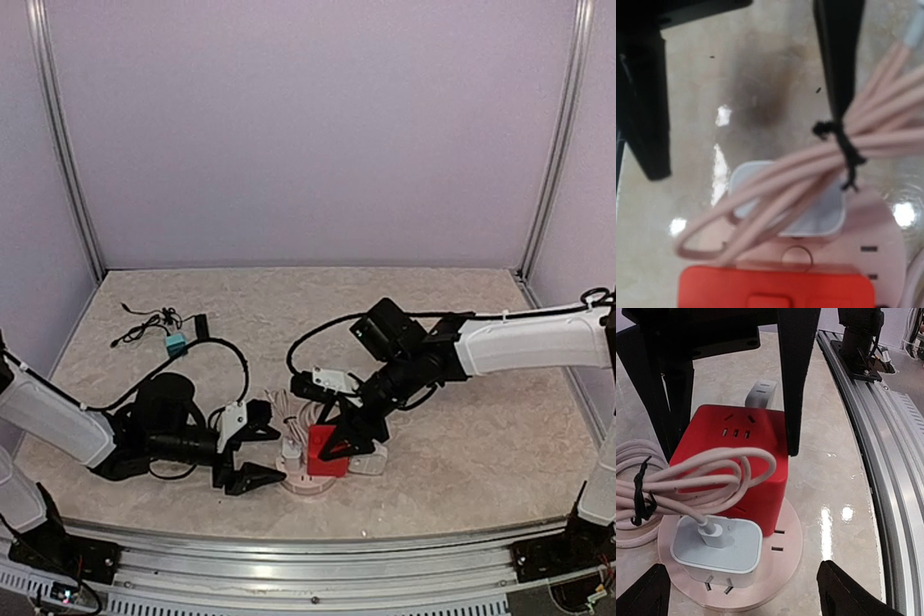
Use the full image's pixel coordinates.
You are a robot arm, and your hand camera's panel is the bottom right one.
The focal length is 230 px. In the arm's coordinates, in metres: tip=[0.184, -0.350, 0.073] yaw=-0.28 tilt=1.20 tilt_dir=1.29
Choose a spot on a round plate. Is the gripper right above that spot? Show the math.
Round plate: pixel (787, 545)
Spot straight below the gripper: (742, 575)
Error right in the image: about 0.030 m
Error up in the image: about 0.029 m
Image right, in the arm's axes = (cos(yaw), sin(yaw)) = (cos(-0.28), sin(-0.28)) = (0.961, -0.276)
Image up, in the arm's axes = (-sin(yaw), cos(yaw)) = (0.276, 0.961)
Move = error right * image right + error up * image up = 0.030 * (0.961, -0.276) + 0.029 * (0.276, 0.961) = (0.037, 0.020) m
Goal = tip + move = (0.184, -0.350) + (0.037, 0.020) = (0.221, -0.330) m
Length of the move = sqrt(0.037^2 + 0.020^2) = 0.042 m
Lined up (within 0.02 m)? 0.042 >= 0.02, so no
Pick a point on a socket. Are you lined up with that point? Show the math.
Socket: pixel (758, 507)
Spot straight below the gripper: (742, 575)
Error right in the image: about 0.010 m
Error up in the image: about 0.035 m
Image right, in the arm's axes = (cos(yaw), sin(yaw)) = (cos(-0.28), sin(-0.28)) = (0.961, -0.276)
Image up, in the arm's axes = (-sin(yaw), cos(yaw)) = (0.276, 0.961)
Move = error right * image right + error up * image up = 0.010 * (0.961, -0.276) + 0.035 * (0.276, 0.961) = (0.019, 0.031) m
Goal = tip + move = (0.184, -0.350) + (0.019, 0.031) = (0.203, -0.319) m
Length of the move = sqrt(0.019^2 + 0.031^2) = 0.036 m
Lined up (within 0.02 m)? 0.036 >= 0.02, so no
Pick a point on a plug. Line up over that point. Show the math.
Plug: pixel (718, 544)
Spot straight below the gripper: (742, 575)
Error right in the image: about -0.010 m
Error up in the image: about 0.014 m
Image right, in the arm's axes = (cos(yaw), sin(yaw)) = (cos(-0.28), sin(-0.28)) = (0.961, -0.276)
Image up, in the arm's axes = (-sin(yaw), cos(yaw)) = (0.276, 0.961)
Move = error right * image right + error up * image up = -0.010 * (0.961, -0.276) + 0.014 * (0.276, 0.961) = (-0.006, 0.016) m
Goal = tip + move = (0.184, -0.350) + (-0.006, 0.016) = (0.178, -0.334) m
Length of the move = sqrt((-0.006)^2 + 0.016^2) = 0.017 m
Lined up already (within 0.02 m)? 0.017 < 0.02, so yes
